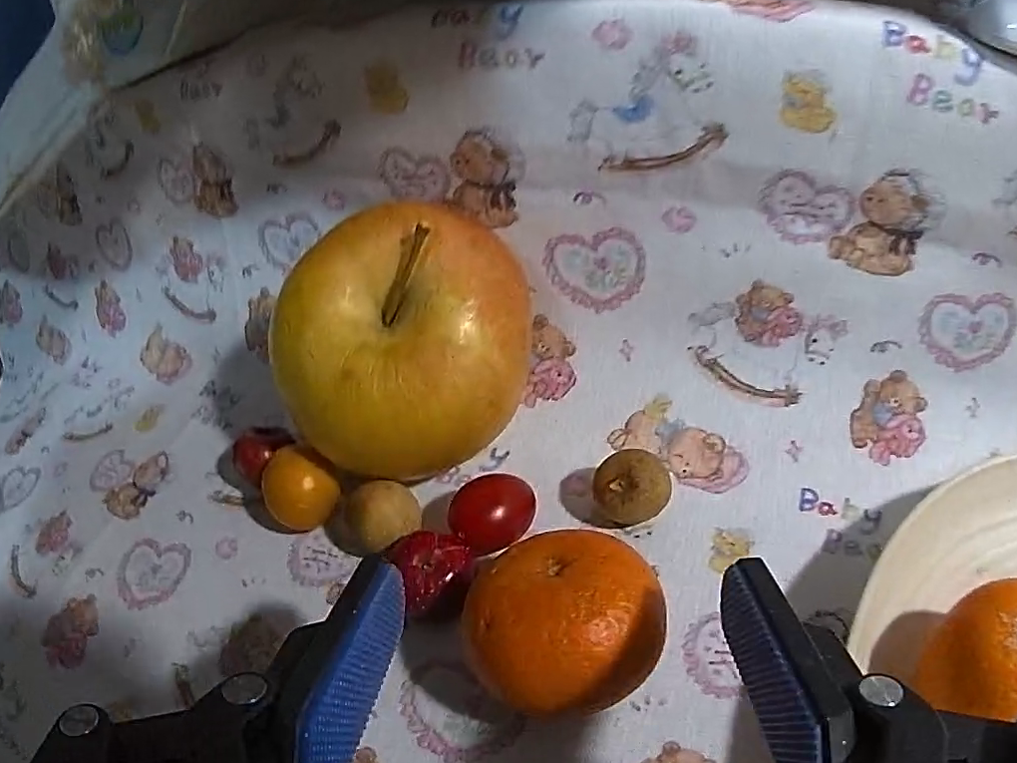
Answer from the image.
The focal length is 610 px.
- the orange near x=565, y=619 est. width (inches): 1.9
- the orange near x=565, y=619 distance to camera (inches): 5.0
